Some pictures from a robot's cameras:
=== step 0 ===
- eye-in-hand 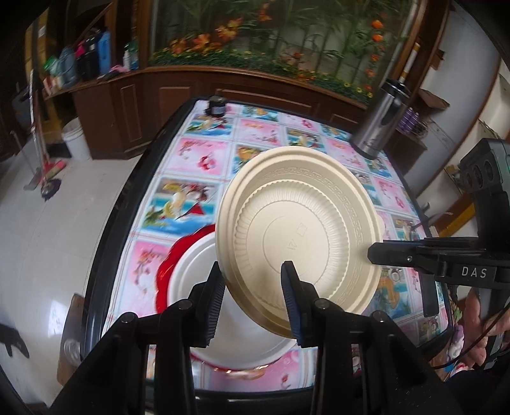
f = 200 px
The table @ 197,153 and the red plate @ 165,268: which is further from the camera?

The table.

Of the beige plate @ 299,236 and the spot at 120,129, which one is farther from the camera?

The spot at 120,129.

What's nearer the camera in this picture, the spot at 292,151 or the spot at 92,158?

The spot at 292,151.

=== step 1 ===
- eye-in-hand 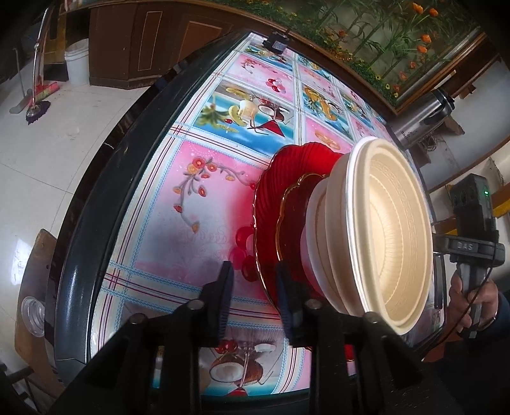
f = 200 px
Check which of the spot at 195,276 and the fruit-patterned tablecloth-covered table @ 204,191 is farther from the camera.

The fruit-patterned tablecloth-covered table @ 204,191.

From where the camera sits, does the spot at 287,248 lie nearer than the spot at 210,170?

Yes.

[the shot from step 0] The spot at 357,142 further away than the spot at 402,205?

Yes.

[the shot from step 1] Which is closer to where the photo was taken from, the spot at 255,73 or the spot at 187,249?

The spot at 187,249.

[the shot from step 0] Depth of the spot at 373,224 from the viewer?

About 15.7 centimeters.

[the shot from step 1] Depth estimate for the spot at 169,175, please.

About 15.5 centimeters.

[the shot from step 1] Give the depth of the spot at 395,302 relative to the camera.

About 11.9 centimeters.

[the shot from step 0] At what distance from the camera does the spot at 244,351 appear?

About 16.6 centimeters.

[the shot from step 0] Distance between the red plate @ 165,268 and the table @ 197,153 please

About 29.8 centimeters.

